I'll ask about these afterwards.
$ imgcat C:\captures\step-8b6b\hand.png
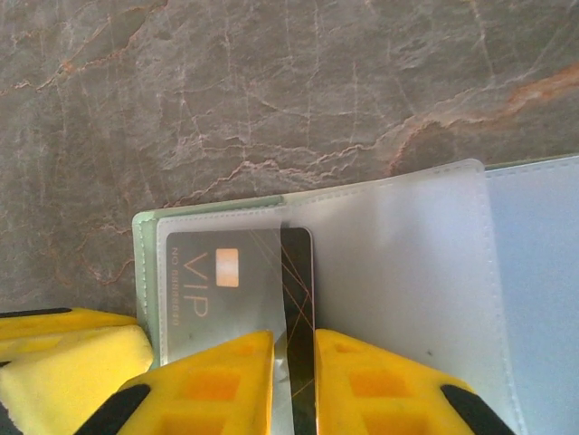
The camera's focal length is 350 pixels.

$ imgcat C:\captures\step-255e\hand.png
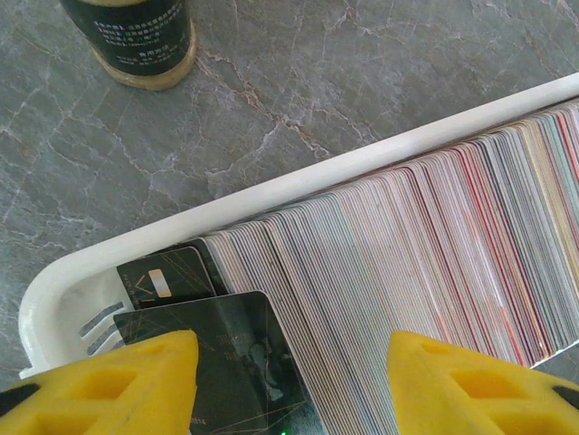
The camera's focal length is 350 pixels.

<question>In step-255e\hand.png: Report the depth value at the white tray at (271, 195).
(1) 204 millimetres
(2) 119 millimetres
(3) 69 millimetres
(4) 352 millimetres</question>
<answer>(2) 119 millimetres</answer>
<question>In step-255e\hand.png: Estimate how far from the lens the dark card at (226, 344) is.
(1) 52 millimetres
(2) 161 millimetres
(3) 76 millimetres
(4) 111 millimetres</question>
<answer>(4) 111 millimetres</answer>
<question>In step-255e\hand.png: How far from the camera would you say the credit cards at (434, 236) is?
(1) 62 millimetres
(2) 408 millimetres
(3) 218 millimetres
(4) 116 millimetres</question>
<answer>(4) 116 millimetres</answer>
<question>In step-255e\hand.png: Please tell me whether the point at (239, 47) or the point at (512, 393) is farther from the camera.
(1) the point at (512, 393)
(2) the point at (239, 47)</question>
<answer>(2) the point at (239, 47)</answer>
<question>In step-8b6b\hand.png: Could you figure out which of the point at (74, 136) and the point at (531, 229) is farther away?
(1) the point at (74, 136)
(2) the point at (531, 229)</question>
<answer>(1) the point at (74, 136)</answer>
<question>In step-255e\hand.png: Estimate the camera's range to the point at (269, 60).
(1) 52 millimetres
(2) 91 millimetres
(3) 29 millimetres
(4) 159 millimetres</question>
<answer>(4) 159 millimetres</answer>
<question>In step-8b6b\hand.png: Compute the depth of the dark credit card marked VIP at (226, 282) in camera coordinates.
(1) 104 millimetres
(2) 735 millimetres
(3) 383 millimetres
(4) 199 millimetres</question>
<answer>(1) 104 millimetres</answer>
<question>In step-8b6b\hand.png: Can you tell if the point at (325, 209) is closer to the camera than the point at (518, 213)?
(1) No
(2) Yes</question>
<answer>(1) No</answer>
